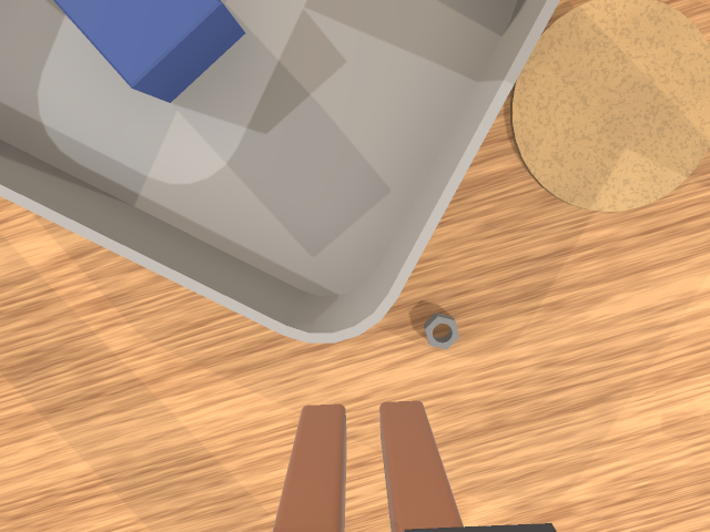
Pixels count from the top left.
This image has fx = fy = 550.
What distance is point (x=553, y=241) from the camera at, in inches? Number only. 11.2
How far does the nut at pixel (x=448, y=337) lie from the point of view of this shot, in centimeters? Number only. 28.7
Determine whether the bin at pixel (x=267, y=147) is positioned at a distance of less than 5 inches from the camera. no
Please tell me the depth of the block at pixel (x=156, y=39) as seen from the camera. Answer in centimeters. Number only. 21.6
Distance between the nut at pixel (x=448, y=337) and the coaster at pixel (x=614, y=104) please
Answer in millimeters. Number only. 141
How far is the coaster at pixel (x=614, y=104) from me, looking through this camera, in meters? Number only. 0.268
